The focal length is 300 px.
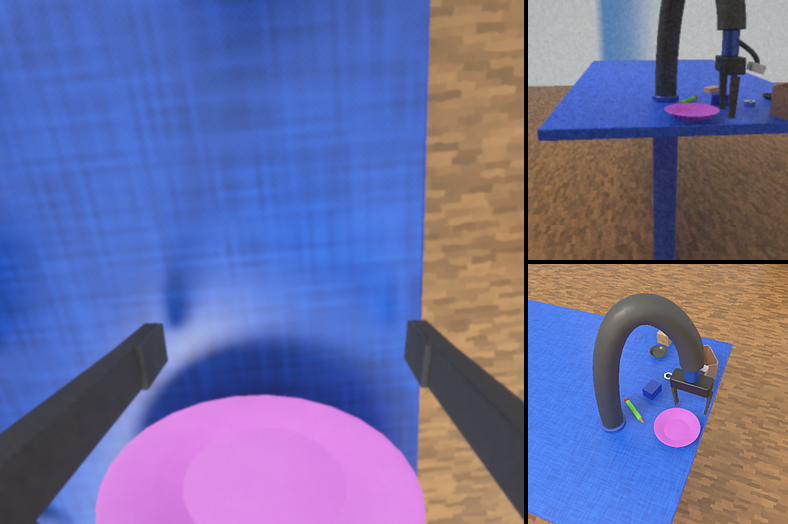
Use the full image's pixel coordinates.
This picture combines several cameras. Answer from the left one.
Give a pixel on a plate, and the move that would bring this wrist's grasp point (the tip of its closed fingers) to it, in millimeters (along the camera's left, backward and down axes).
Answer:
[260,468], offset (10, -31, 74)

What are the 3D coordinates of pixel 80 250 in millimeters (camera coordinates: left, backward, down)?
(75, -135, -5)

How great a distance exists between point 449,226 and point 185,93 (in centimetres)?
88.5

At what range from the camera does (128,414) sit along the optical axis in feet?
0.515

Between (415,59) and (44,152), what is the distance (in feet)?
0.470

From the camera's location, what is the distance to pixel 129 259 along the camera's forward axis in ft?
0.441

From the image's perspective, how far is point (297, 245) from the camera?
0.416 ft

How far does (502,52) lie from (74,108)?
0.977 meters

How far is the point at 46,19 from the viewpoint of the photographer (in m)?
0.113

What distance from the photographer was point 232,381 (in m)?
0.148

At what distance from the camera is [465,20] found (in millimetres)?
672

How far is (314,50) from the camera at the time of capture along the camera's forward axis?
10.7 cm

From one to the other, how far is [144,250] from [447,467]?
1.371 m

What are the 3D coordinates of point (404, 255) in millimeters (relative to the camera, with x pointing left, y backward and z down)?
(-62, -124, -3)

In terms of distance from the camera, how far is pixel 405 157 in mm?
114
